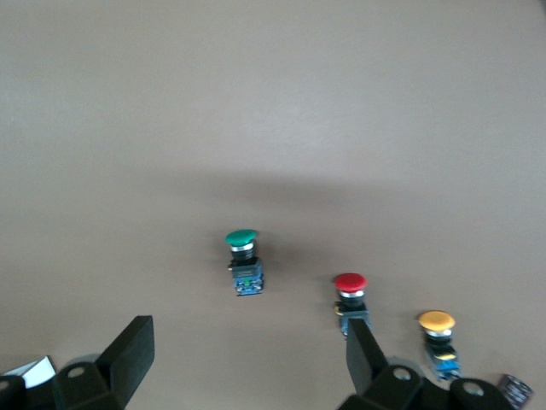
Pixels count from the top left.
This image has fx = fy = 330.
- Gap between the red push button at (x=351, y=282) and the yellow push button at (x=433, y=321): 8.7 cm
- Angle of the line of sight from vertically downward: 10°
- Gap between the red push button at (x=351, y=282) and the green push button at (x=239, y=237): 11.6 cm
